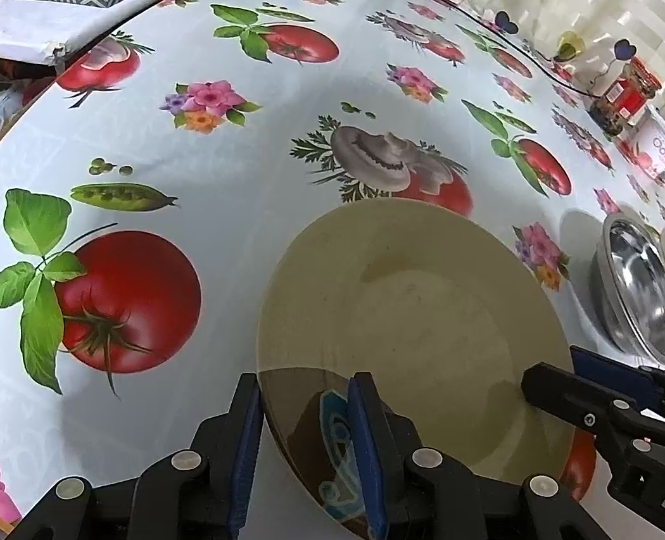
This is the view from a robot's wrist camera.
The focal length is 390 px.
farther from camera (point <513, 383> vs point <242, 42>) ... point <242, 42>
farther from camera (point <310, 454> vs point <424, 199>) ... point <424, 199>
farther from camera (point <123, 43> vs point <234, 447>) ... point <123, 43>
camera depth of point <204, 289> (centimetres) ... 16.2
